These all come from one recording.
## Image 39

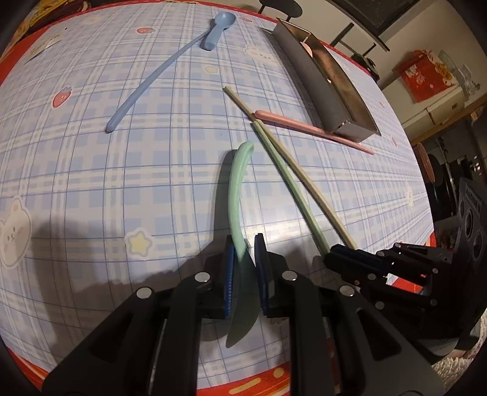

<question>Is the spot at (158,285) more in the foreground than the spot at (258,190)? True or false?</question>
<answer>true</answer>
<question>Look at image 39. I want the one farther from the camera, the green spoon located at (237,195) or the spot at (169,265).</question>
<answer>the green spoon located at (237,195)</answer>
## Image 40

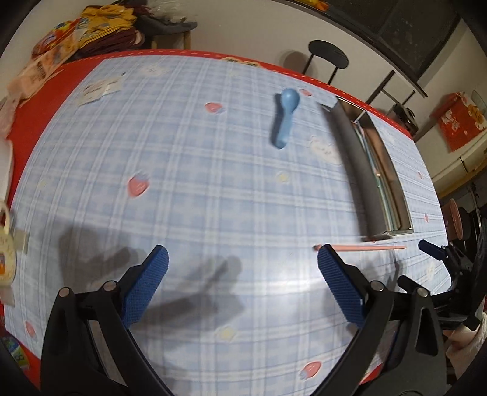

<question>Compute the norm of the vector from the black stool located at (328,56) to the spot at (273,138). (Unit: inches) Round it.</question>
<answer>approx. 36 in</answer>
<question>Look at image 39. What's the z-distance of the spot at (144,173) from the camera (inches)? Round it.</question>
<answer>approx. 5 in</answer>
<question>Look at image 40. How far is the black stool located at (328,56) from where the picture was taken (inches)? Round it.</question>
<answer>approx. 29 in</answer>
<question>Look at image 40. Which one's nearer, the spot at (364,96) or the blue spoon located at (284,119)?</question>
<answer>the blue spoon located at (284,119)</answer>
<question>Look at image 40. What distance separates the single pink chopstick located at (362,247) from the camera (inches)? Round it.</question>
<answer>approx. 9 in</answer>
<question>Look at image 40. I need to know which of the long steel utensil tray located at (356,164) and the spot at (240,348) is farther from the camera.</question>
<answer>the long steel utensil tray located at (356,164)</answer>
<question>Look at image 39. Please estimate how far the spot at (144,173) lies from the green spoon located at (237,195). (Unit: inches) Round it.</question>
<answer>approx. 3 in</answer>
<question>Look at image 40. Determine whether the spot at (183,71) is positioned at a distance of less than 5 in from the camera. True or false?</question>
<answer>false</answer>
